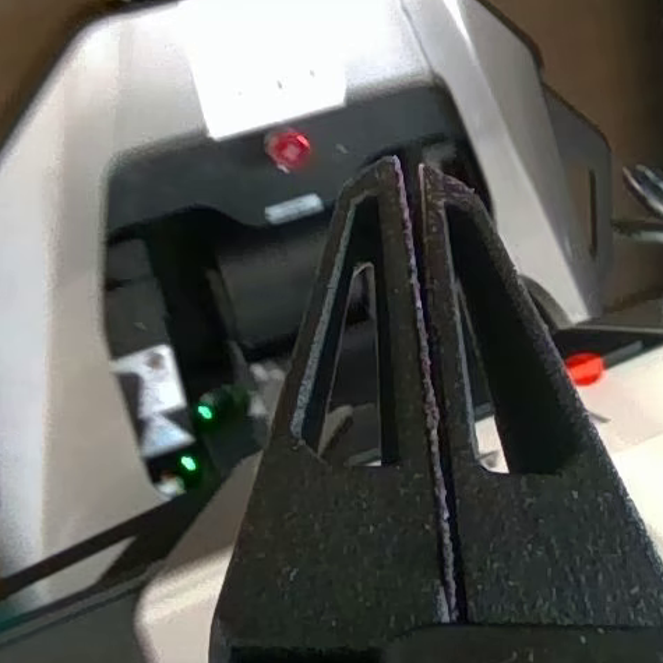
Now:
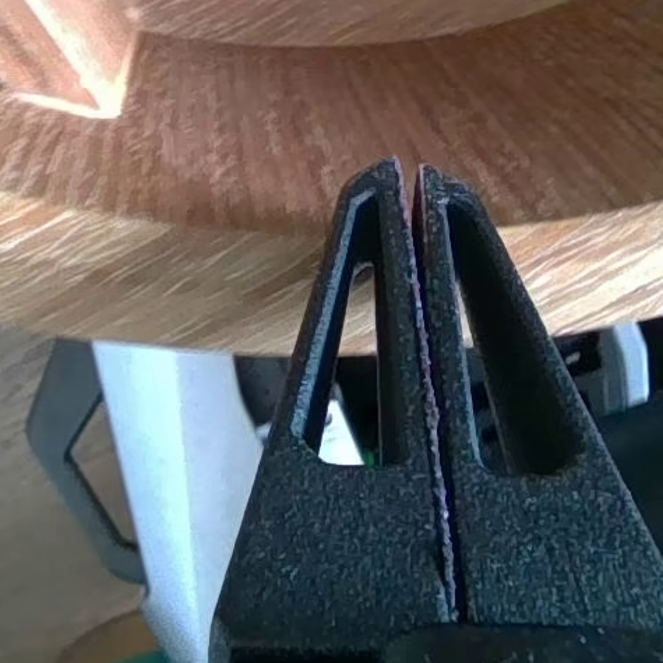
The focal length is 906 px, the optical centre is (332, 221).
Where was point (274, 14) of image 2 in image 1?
hidden
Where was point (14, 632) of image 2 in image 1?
out of view
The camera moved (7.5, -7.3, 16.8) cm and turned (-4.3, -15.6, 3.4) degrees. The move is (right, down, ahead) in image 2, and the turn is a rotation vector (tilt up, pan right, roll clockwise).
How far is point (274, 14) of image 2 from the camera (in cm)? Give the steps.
Same point in image 1: hidden, so can't triangulate
Depth by eye ~ 21.5 cm
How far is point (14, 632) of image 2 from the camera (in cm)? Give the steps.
Same point in image 1: out of view, so can't triangulate
Depth by eye ~ 100.2 cm
